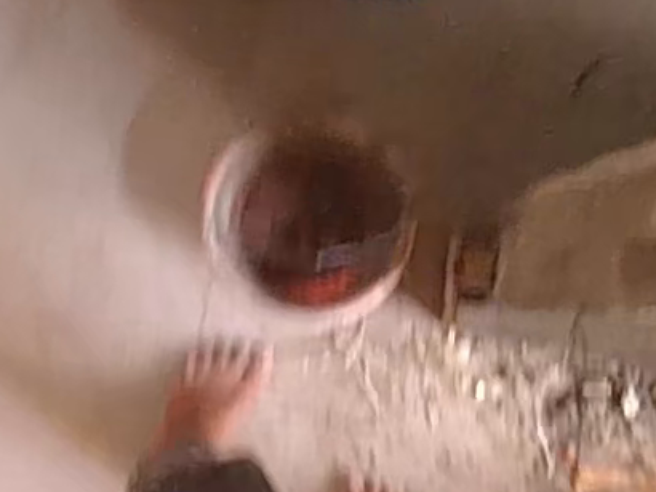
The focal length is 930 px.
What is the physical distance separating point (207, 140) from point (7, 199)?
0.269 metres

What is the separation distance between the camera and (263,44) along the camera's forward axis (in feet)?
4.047

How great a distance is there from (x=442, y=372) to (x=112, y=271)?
17.82 inches

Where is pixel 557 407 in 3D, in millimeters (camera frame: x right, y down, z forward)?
(301, 212, 1238)

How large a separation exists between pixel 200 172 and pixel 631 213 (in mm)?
630

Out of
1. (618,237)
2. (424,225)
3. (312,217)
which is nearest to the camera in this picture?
(618,237)

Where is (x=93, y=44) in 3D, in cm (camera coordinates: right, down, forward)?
(-29.9, -25.7, 117.6)

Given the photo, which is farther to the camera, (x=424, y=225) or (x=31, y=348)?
(x=424, y=225)

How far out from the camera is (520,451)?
1240mm

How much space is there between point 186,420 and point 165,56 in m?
0.464

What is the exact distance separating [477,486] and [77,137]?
69.2cm

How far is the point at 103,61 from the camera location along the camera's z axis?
1183 mm

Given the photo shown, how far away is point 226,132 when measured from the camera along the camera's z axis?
4.004ft

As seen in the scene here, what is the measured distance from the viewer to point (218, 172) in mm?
1089

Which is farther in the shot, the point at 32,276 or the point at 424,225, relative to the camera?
the point at 424,225

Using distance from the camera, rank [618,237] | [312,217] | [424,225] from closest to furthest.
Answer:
[618,237] < [312,217] < [424,225]

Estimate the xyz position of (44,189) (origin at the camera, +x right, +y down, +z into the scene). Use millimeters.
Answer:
(-368, -73, 1200)

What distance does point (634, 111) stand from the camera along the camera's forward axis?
1.278 m

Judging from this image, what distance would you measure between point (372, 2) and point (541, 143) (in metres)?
0.309

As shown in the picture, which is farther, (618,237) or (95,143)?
(95,143)

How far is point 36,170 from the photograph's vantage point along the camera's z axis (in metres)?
1.197

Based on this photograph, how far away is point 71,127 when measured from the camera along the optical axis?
1.194 meters

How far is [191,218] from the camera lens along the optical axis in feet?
3.999
